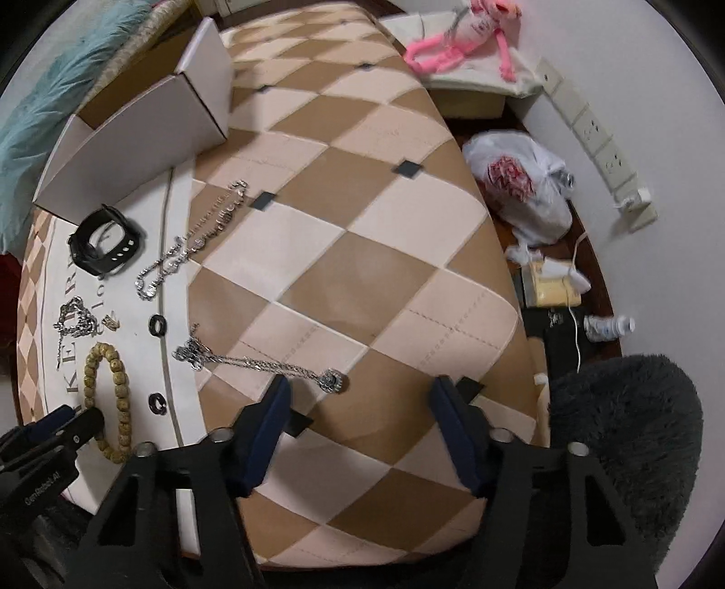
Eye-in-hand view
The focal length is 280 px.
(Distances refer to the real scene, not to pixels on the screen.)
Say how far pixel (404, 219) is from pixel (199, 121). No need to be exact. 0.15m
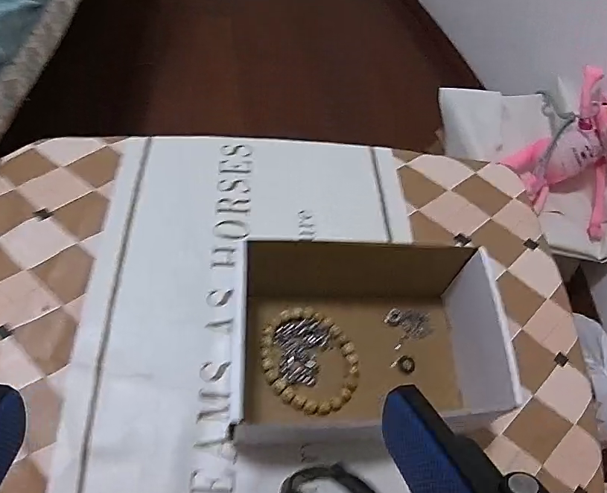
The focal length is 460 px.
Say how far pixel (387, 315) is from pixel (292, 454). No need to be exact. 0.13m
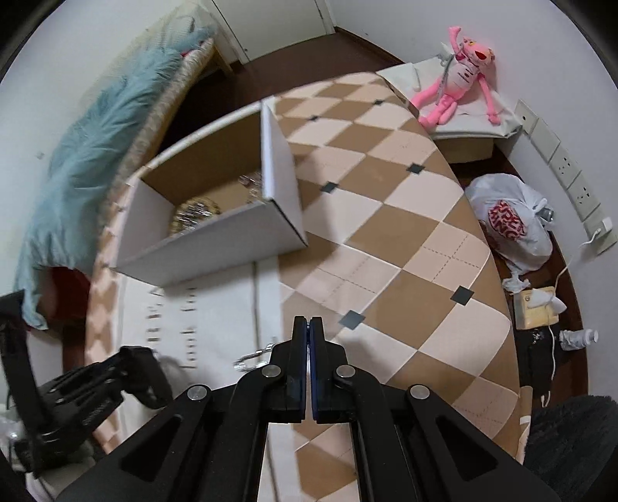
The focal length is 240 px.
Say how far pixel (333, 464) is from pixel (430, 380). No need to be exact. 0.09m
